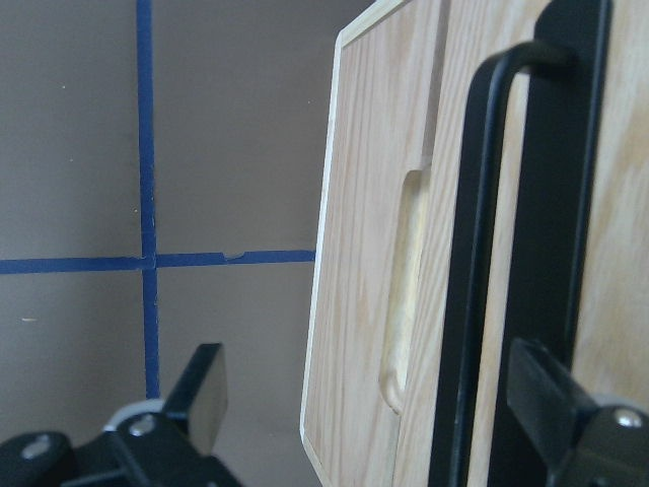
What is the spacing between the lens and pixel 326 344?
35.5cm

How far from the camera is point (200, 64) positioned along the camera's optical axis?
342 millimetres

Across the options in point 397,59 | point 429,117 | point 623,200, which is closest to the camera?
point 623,200

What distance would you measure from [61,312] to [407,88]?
28.1 cm

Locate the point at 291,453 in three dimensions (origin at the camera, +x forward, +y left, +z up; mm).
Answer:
(411, 36, -183)

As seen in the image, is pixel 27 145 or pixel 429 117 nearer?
pixel 429 117

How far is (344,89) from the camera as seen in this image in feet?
1.137

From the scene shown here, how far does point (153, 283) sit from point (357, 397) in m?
0.174

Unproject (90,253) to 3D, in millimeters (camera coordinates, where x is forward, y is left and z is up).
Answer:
(338, 173, -8)

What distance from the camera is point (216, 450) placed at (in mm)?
390

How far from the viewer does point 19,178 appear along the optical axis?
0.318 metres

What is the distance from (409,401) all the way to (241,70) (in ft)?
0.850

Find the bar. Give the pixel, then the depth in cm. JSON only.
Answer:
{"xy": [478, 254], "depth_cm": 14.2}

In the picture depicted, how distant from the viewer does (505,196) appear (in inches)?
6.83

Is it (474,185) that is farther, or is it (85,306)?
(85,306)

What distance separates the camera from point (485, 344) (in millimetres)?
176

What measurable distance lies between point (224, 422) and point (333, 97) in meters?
0.276

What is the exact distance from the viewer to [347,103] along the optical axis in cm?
33.8
